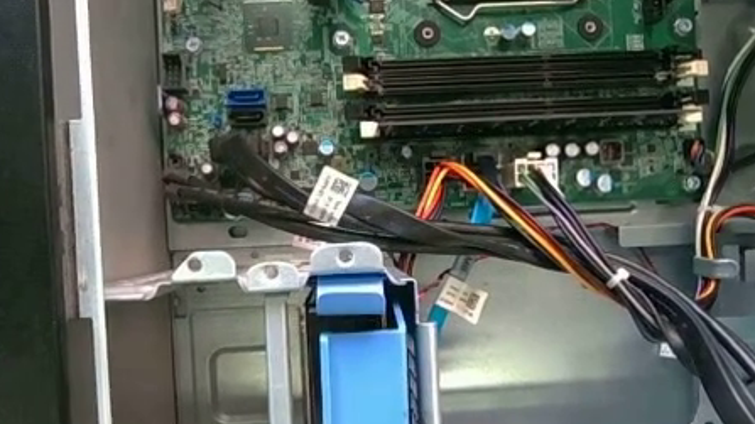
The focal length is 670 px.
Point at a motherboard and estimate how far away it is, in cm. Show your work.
Position in the image: (396, 0)
Edges: (161, 16), (695, 16)
Size in pixels = 695 - 161 = 534 px
Physical size: about 24.4 cm
Distance from the camera = focal length * physical size / size in pixels = 670 * 24.4 / 534 = 30.6 cm
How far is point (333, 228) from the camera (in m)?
0.242
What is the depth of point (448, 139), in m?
0.299
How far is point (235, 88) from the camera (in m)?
0.295
